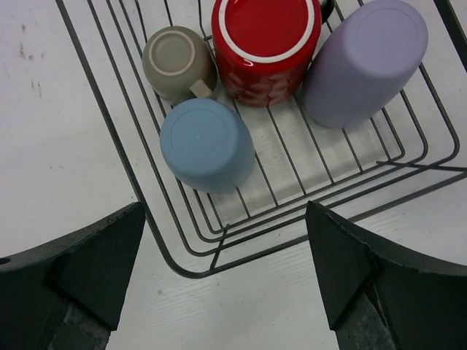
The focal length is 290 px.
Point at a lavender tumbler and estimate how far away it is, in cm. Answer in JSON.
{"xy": [373, 52], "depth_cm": 17.7}
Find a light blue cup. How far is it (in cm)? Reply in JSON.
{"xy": [206, 144], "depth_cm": 18.2}
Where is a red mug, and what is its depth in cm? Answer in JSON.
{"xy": [265, 39], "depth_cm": 20.5}
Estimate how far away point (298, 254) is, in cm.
30.3
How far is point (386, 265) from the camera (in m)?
0.07
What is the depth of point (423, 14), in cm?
30.4
